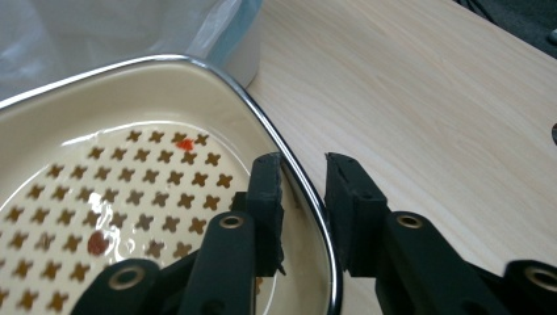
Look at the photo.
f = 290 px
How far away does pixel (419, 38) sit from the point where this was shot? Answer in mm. Roughly 319mm
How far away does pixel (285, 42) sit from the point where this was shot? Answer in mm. Roughly 314mm
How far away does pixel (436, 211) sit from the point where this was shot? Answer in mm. Roughly 228mm
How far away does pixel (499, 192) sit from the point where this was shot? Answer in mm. Roughly 236mm
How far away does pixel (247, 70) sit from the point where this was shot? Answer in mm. Roughly 265mm
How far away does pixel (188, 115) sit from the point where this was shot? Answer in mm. Roughly 165mm
